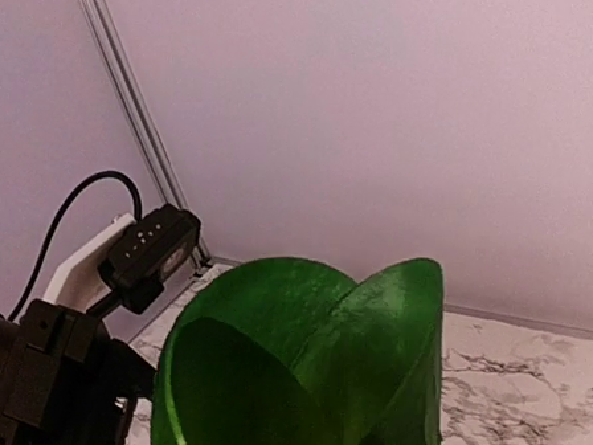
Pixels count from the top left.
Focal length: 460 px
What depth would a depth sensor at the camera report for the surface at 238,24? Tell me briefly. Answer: 21.5 in.
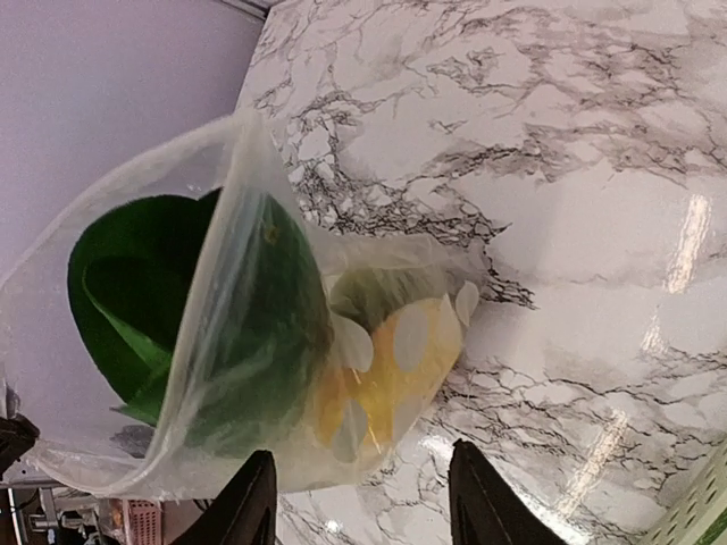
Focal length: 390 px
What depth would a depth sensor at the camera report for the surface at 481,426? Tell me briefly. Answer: 9.6 in.
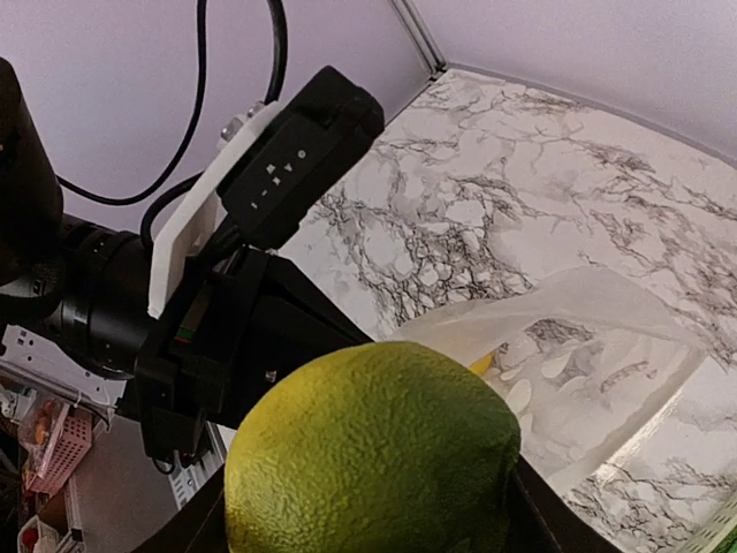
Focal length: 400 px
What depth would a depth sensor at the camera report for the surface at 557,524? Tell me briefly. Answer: 2.2 in.
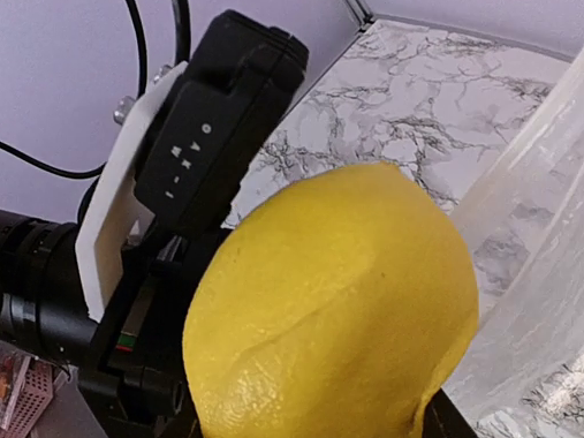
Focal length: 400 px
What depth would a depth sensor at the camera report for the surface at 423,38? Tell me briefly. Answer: 24.3 in.
